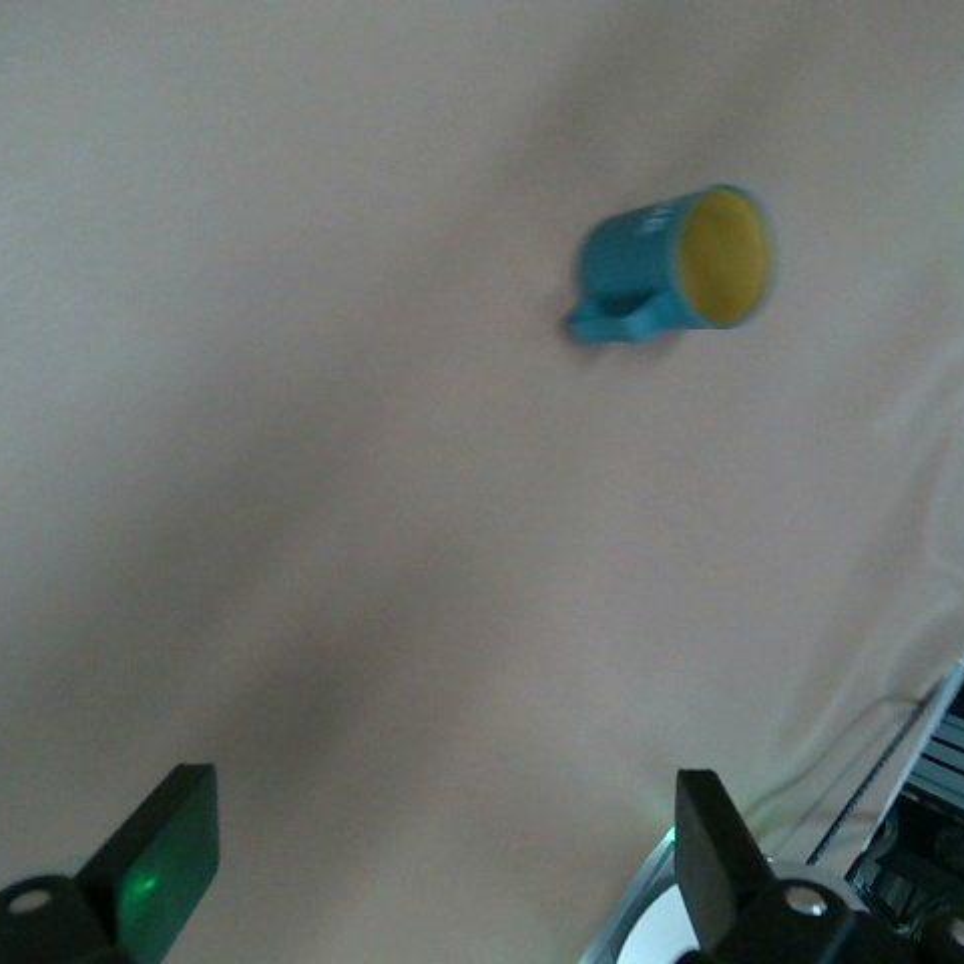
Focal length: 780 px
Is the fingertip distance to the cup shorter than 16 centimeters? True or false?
false
